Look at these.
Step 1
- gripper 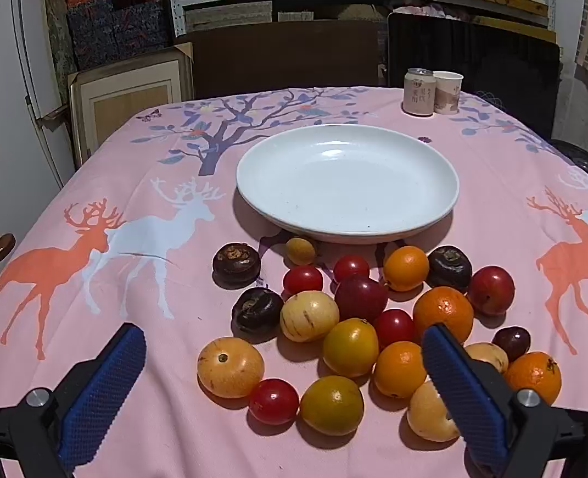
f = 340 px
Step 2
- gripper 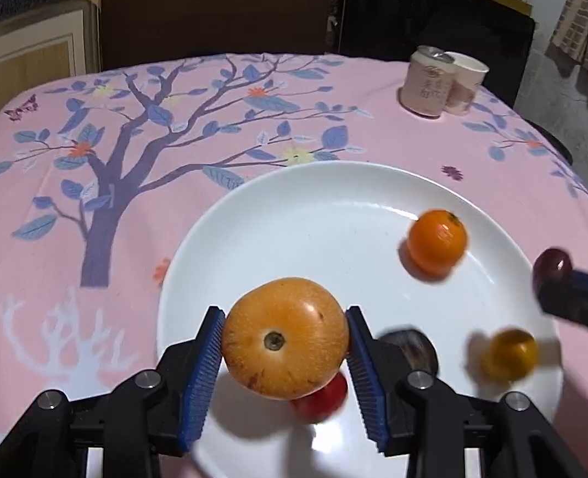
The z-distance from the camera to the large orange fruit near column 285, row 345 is 10.5 cm.
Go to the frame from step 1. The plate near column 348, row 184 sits 40.2 cm from the camera.
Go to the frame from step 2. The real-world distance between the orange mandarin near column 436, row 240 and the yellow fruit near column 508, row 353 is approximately 8.9 cm.
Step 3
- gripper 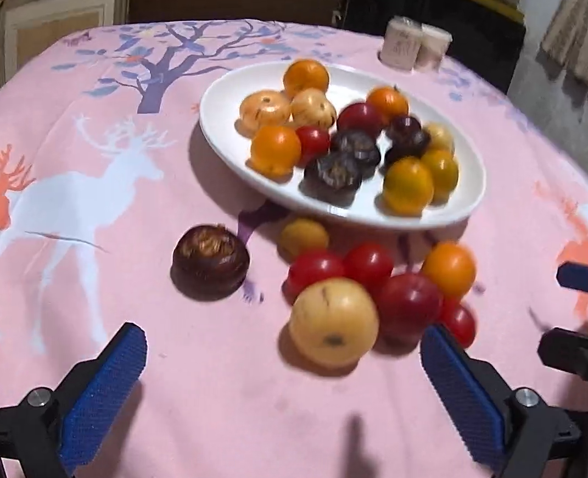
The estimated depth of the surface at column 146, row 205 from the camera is 21.6 cm.
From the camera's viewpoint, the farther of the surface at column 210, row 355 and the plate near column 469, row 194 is the plate near column 469, row 194.
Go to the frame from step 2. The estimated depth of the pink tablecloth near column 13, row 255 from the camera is 19.8 cm.
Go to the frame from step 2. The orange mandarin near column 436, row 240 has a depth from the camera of 21.2 cm.
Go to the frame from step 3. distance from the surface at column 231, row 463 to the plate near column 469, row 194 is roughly 25.1 cm
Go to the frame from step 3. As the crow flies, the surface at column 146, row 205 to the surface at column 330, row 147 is 14.5 cm.
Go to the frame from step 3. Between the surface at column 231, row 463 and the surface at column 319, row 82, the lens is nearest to the surface at column 231, row 463.
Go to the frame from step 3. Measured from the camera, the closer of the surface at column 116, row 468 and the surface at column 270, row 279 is the surface at column 116, row 468.
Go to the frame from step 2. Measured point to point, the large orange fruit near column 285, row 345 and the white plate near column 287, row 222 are 14.4 cm apart.
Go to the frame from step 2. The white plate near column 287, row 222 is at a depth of 24.1 cm.
